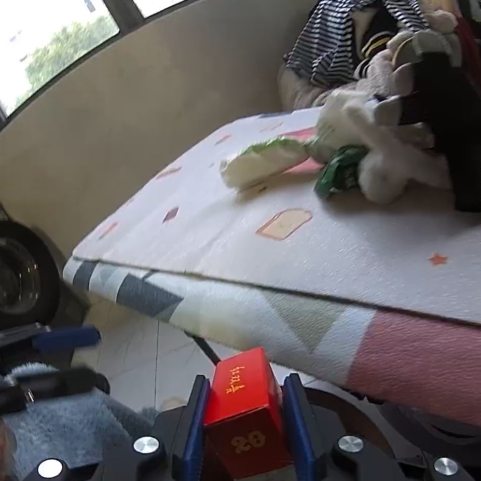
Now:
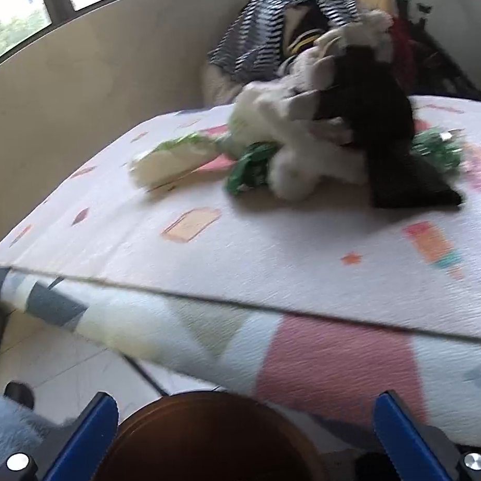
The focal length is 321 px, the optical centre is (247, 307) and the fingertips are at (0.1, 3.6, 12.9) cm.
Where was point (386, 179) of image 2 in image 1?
[468, 183]
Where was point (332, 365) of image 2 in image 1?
[420, 358]
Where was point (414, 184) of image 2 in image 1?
out of view
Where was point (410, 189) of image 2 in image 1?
out of view
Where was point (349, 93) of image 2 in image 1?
[429, 98]
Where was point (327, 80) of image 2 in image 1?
[408, 86]
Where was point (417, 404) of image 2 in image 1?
out of view
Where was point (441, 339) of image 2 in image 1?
out of view
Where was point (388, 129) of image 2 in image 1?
[468, 133]
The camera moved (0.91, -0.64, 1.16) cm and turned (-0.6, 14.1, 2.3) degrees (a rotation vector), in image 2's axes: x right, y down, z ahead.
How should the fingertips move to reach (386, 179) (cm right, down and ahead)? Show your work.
Match in image 1: (468, 183)
Lens distortion: too large to triangulate
Depth by eye ≈ 19.0 cm
Right of the camera ≈ 9.4 cm
Down from the camera ≈ -8.7 cm
Offset = (right, down, depth) - fingertips = (9.4, -8.7, 19.0) - (0.1, 3.6, 12.9) = (9.3, -12.3, 6.1) cm
Between the fingers? no
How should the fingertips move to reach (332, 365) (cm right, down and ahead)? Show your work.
Match in image 1: (420, 358)
Lens distortion: too large to triangulate
Depth by eye ≈ 14.5 cm
Right of the camera ≈ 4.0 cm
Down from the camera ≈ 2.7 cm
Offset = (right, down, depth) - fingertips = (4.0, 2.7, 14.5) - (0.1, 3.6, 12.9) = (3.9, -0.9, 1.6) cm
Between the fingers? no
